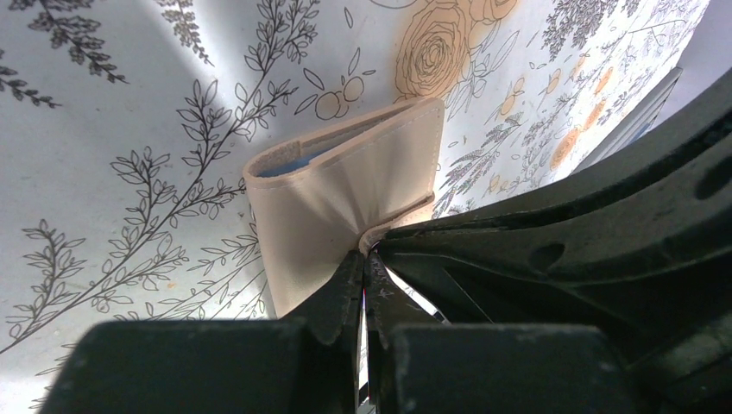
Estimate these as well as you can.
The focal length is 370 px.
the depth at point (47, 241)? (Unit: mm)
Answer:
82
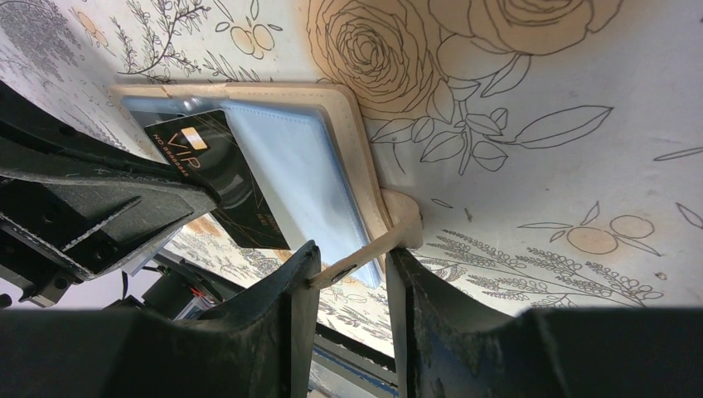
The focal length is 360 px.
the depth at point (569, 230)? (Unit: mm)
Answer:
97
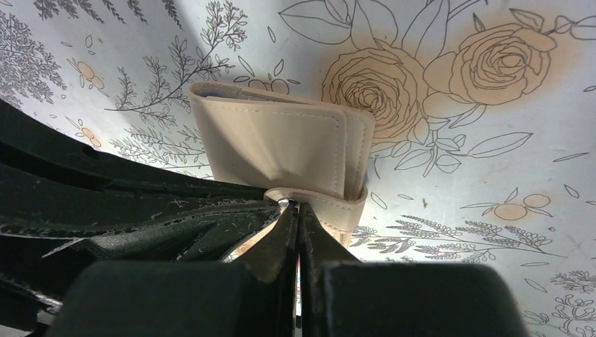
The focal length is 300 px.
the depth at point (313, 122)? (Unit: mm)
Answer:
115
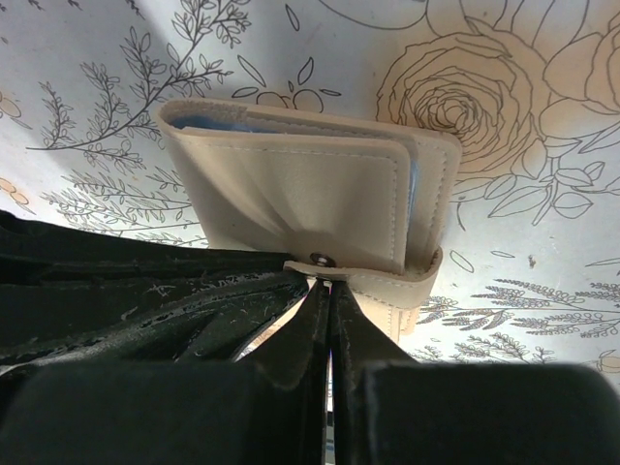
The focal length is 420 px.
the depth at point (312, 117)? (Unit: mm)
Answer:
109
